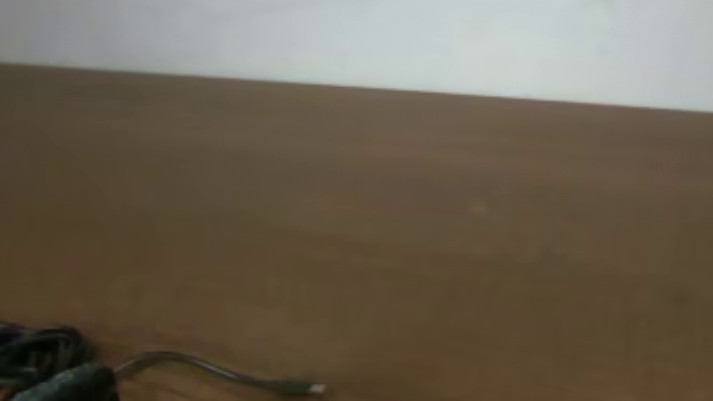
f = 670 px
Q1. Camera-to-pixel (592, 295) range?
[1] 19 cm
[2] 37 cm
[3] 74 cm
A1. [2] 37 cm

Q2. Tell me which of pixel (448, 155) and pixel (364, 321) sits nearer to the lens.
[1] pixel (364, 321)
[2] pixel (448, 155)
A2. [1] pixel (364, 321)

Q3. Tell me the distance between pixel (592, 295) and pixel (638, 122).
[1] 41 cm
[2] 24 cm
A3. [2] 24 cm

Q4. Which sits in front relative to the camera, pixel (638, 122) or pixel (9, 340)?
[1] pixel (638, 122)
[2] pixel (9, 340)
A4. [2] pixel (9, 340)

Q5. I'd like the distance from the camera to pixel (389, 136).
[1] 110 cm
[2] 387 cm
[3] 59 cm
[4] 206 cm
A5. [3] 59 cm

